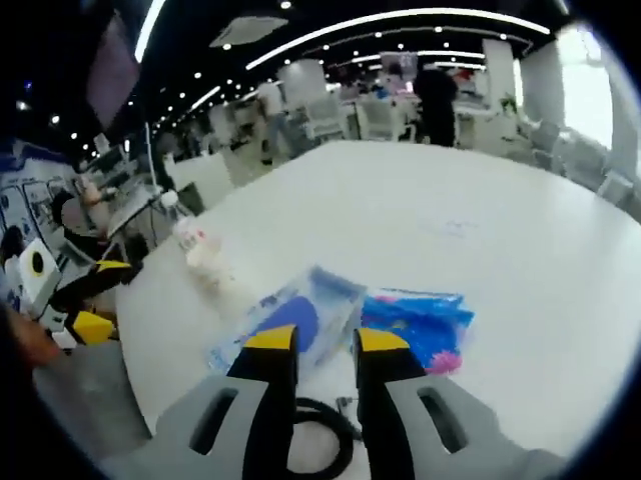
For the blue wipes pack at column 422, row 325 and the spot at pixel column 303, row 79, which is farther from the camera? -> The spot at pixel column 303, row 79.
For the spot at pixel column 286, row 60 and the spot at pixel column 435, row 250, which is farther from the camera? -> The spot at pixel column 286, row 60.
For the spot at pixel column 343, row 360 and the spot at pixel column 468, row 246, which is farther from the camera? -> The spot at pixel column 468, row 246.
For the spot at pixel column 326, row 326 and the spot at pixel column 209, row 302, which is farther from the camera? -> The spot at pixel column 209, row 302.
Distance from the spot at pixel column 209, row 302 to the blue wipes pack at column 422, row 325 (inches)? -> Roughly 13.0 in.
